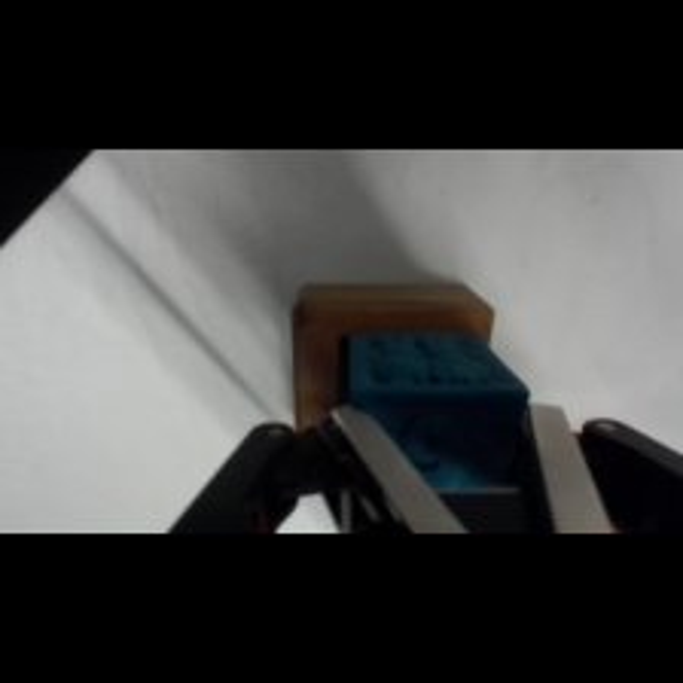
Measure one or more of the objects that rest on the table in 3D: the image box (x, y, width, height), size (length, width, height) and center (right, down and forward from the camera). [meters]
- brown wooden block: [293, 284, 201, 146], [0.085, 0.062, 0.039], [0.022, 0.004, 0.183] m

